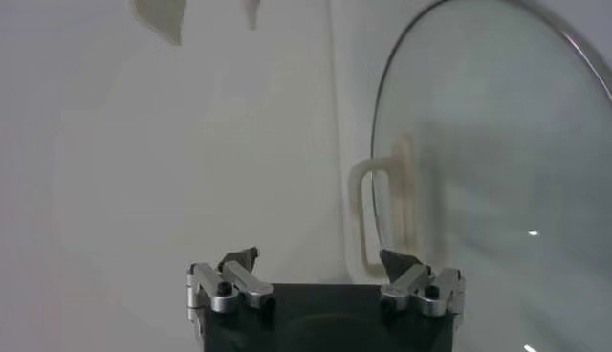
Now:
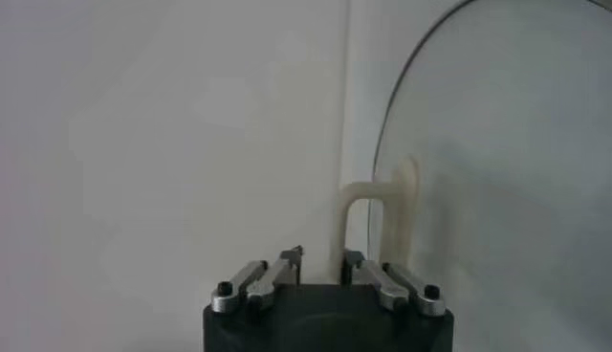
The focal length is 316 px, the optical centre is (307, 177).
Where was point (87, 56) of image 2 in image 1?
[101, 97]
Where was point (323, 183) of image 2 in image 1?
[326, 187]
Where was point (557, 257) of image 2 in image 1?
[513, 193]
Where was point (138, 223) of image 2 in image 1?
[157, 246]
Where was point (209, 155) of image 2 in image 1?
[219, 174]
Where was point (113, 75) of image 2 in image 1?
[125, 111]
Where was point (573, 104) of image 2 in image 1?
[503, 79]
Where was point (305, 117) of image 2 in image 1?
[302, 129]
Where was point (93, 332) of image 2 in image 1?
out of view
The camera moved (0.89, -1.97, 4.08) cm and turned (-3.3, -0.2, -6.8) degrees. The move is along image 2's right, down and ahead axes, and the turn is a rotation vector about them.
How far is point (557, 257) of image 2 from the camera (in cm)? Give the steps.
Same point in image 1: (513, 193)
Lens distortion: small
Without the rotation = (513, 193) rotated by (3.3, 0.2, 6.8) degrees = (512, 199)
Shift in y = 199 − 257 = -58 px
Pixels from centre = 199 − 177 = 22 px
Depth = (focal length × move down − pixels from centre × move ahead) ÷ shift = (316 × (-1.97) − 22 × 4.08) ÷ (-58) = (-622.52 − 89.76) ÷ (-58) = -712.28 ÷ (-58) = 12.3 cm
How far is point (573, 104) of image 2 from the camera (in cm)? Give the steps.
Same point in image 1: (503, 79)
Lens distortion: small
Without the rotation = (503, 79) rotated by (3.3, 0.2, 6.8) degrees = (520, 83)
Shift in x = 520 − 573 = -53 px
Pixels from centre = 520 − 307 = 213 px
Depth = (focal length × move right − pixels from centre × move ahead) ÷ shift = (316 × 0.89 − 213 × 4.08) ÷ (-53) = (281.24 − 869.04) ÷ (-53) = -587.8 ÷ (-53) = 11.1 cm
